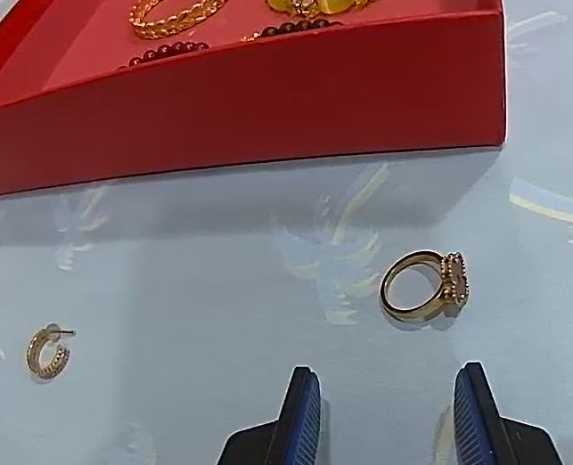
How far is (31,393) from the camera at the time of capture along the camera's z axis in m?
0.172

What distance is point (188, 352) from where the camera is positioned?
160 millimetres

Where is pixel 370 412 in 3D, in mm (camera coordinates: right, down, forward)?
(20, 45, 132)

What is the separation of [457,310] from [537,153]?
0.060 metres

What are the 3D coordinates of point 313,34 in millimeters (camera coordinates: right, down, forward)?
(6, -53, 140)

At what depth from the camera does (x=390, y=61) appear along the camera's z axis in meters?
0.143

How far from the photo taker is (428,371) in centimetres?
13.2

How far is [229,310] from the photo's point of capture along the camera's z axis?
0.163 m

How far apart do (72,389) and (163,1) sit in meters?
0.226

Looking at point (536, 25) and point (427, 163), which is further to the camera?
point (536, 25)

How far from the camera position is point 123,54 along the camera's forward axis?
0.903 ft

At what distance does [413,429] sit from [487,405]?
3.4cm

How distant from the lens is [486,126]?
15.6 cm

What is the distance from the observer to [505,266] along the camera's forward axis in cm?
14.1

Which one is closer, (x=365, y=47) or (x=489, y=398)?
(x=489, y=398)

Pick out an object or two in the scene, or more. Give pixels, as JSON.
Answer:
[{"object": "gold ring", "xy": [427, 285]}]

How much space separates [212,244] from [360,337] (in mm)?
61
